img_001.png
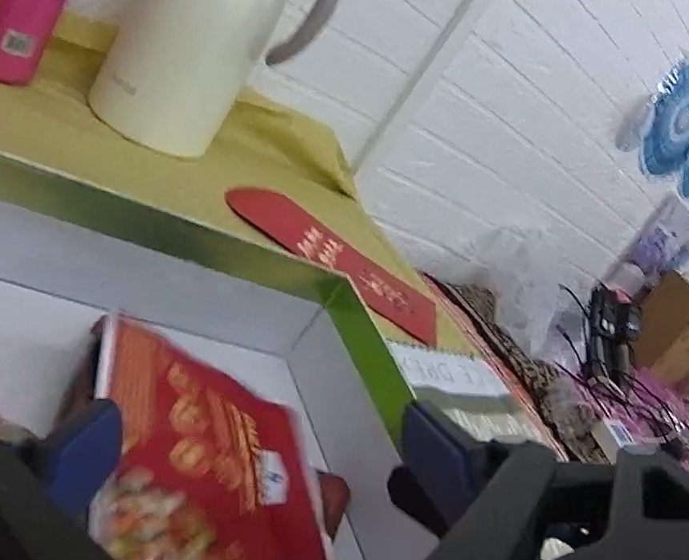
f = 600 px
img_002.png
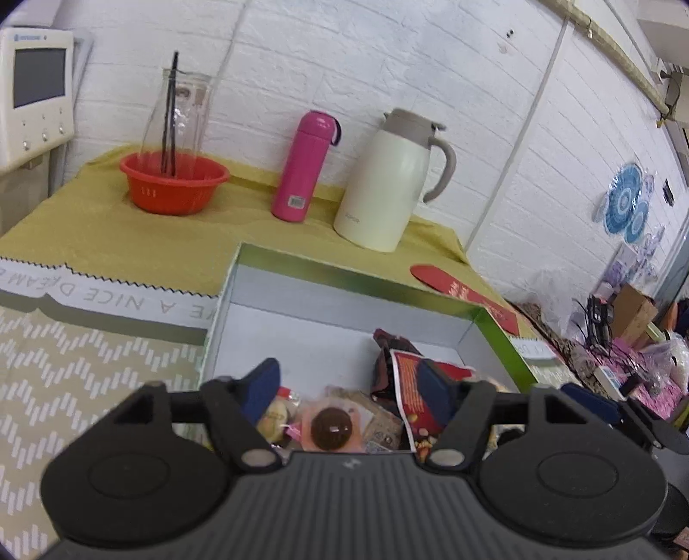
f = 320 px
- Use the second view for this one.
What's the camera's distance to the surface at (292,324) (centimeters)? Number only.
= 30.9
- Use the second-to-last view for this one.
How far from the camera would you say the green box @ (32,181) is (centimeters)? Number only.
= 23.8
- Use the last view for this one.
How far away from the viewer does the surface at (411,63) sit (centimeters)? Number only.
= 51.0
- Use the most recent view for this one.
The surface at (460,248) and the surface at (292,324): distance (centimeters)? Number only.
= 59.3
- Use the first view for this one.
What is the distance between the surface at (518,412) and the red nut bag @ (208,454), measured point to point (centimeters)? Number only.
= 36.5
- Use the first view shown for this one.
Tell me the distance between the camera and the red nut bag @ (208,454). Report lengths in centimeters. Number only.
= 22.1
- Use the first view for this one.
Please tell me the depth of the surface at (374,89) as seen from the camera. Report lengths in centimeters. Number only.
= 73.3
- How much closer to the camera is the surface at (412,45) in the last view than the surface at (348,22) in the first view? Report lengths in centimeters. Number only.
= 16.6
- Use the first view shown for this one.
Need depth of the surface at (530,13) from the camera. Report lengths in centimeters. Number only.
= 75.5
